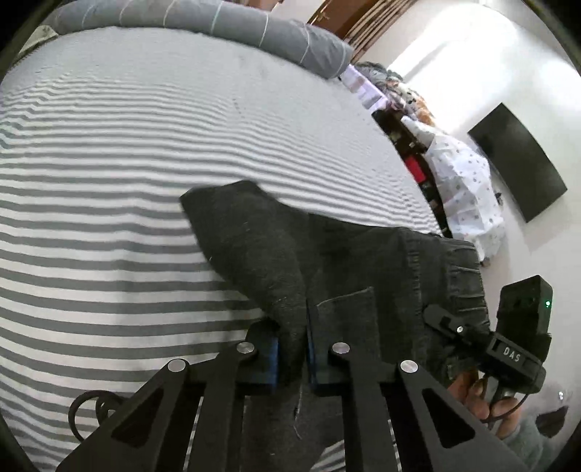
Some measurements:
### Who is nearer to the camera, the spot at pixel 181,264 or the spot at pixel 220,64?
The spot at pixel 181,264

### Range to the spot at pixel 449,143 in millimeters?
1277 mm

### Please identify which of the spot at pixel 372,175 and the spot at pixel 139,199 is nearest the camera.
The spot at pixel 139,199

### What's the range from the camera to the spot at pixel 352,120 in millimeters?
654 mm

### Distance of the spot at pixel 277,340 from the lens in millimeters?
86 mm

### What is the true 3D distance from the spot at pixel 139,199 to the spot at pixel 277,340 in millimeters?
185 mm

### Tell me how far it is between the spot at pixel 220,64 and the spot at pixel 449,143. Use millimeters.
1689 mm

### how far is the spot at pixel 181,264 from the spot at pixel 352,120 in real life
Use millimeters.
720 mm

